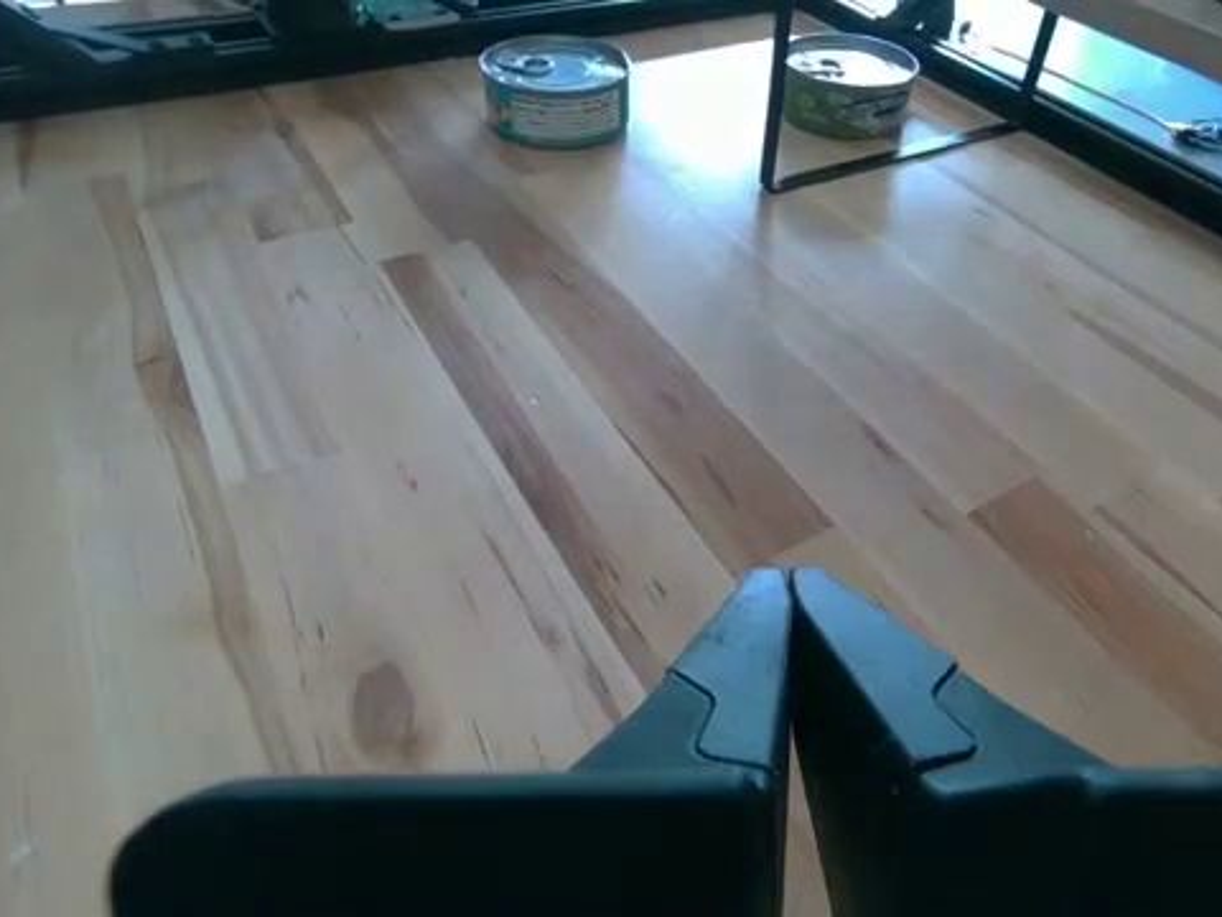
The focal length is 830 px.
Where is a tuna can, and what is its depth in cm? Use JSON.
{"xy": [553, 75], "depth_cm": 46.6}
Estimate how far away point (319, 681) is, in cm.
23.2
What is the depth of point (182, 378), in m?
0.316
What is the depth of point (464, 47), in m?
0.554
